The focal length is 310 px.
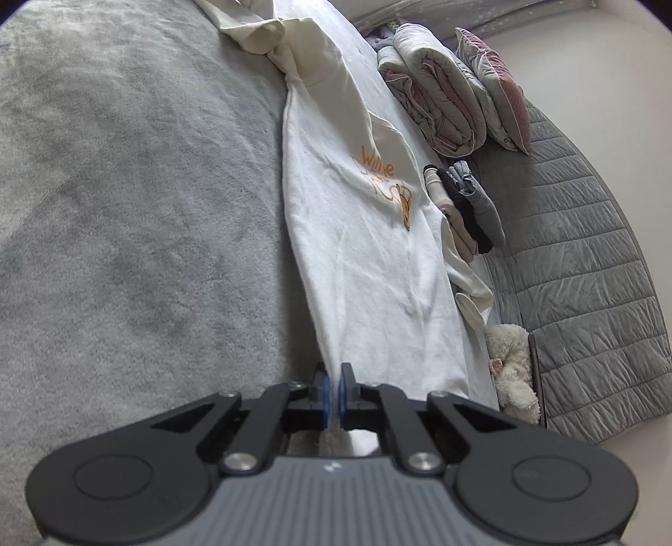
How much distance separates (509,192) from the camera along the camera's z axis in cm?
104.6

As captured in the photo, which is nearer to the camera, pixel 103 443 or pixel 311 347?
pixel 103 443

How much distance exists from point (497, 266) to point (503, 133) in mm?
631

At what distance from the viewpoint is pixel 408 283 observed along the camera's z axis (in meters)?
0.303

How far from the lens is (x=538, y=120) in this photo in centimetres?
112.0

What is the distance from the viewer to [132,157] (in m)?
0.109

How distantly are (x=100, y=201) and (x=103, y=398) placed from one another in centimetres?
7.3

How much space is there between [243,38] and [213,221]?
207mm

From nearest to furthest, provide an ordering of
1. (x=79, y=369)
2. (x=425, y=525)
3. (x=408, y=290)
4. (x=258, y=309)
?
1. (x=425, y=525)
2. (x=79, y=369)
3. (x=258, y=309)
4. (x=408, y=290)

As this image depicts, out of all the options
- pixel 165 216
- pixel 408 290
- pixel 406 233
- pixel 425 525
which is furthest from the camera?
pixel 406 233

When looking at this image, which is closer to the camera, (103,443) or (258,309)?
(103,443)

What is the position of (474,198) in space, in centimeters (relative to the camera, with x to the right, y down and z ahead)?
(29.2, -20.1, 57.2)

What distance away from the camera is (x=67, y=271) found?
0.078m

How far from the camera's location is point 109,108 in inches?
3.96

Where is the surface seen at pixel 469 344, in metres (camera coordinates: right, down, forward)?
(0.238, 0.083, 0.501)

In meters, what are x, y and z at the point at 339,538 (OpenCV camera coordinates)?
(0.001, 0.039, 0.040)

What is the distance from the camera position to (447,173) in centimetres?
65.1

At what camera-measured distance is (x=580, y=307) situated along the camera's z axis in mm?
768

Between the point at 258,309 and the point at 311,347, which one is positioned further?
the point at 311,347

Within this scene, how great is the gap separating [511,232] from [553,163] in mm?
455

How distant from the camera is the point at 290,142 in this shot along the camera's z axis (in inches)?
8.46

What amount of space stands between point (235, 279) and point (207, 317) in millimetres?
26

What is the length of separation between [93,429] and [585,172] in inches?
59.99
